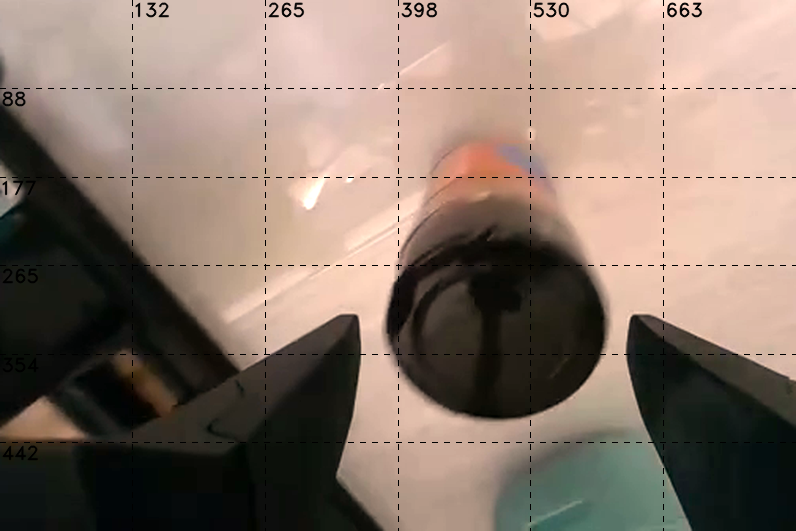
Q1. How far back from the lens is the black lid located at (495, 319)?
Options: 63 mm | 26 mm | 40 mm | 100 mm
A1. 100 mm

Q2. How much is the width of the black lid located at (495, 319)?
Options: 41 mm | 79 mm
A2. 41 mm

